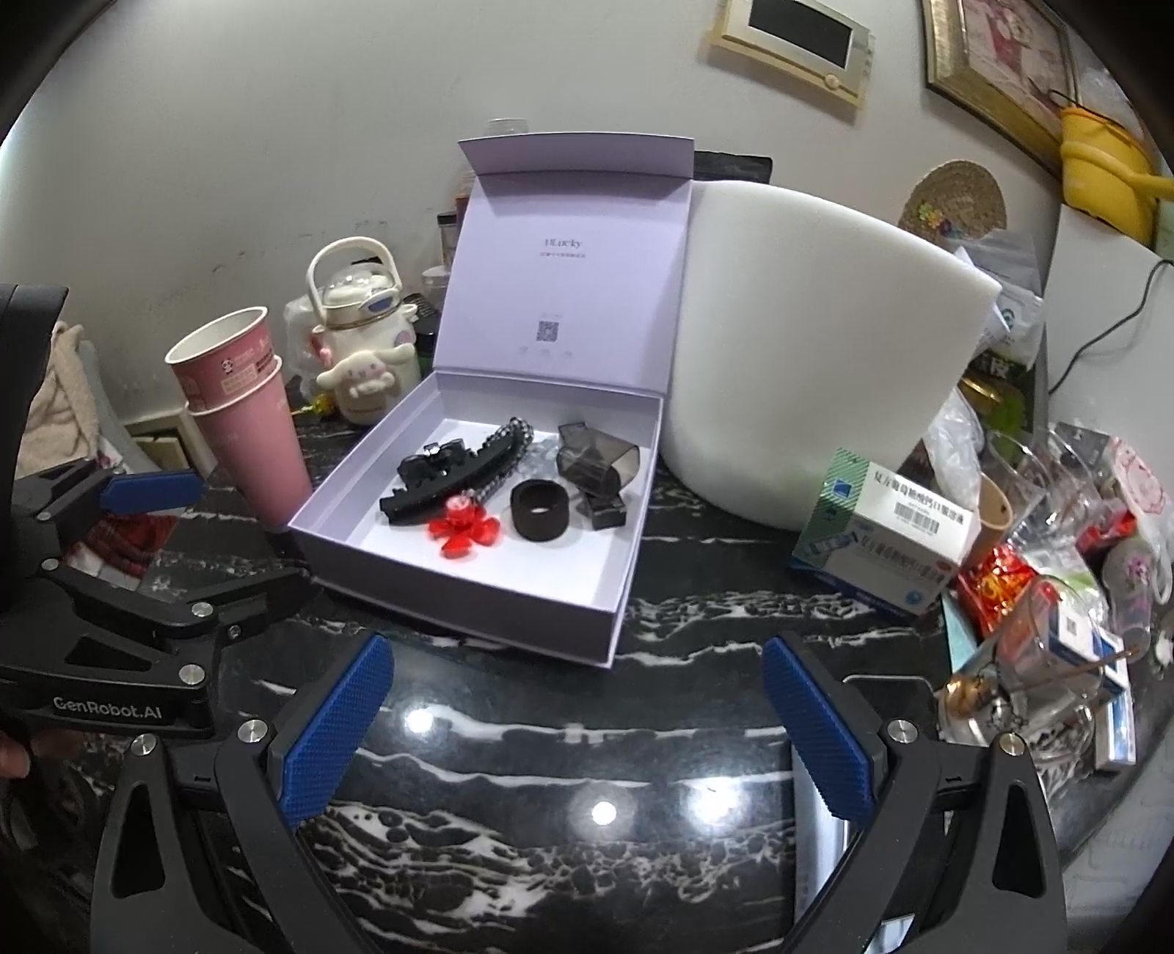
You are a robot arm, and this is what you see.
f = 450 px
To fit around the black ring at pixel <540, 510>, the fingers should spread 4.0 centimeters.
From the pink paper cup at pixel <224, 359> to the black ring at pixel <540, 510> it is 25.9 centimeters.
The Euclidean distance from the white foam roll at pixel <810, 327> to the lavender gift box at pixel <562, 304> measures 22.1 centimeters.
